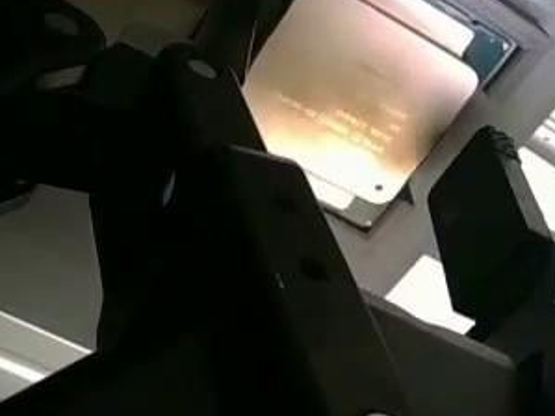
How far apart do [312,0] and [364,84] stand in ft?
0.065

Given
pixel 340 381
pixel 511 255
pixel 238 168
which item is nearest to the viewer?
pixel 340 381

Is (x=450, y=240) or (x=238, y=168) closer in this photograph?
(x=238, y=168)

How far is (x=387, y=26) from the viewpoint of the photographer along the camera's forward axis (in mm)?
137

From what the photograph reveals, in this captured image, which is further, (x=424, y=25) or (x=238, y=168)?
(x=424, y=25)

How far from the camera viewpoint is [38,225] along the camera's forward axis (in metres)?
0.180

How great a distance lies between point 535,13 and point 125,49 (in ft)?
0.285

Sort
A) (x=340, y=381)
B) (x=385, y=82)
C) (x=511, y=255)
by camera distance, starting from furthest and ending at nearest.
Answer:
(x=385, y=82), (x=511, y=255), (x=340, y=381)

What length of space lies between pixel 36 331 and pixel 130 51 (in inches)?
4.65

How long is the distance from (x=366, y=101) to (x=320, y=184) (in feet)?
0.075

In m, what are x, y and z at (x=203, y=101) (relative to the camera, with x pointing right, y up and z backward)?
(-0.010, 0.015, -0.103)

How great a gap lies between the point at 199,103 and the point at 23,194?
26mm

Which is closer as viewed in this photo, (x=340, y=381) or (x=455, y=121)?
(x=340, y=381)

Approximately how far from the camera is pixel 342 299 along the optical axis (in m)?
0.079

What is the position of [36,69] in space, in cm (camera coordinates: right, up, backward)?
(-3.1, 1.8, -9.5)

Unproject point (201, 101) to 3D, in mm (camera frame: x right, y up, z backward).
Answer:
(-11, 15, -103)

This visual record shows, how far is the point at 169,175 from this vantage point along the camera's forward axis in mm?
101

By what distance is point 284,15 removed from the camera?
0.445 ft

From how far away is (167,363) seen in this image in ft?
0.246

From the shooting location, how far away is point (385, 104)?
14.5 centimetres

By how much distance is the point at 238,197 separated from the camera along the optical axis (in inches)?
3.34

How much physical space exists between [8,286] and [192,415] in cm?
13.4

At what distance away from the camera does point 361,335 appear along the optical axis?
2.98 inches
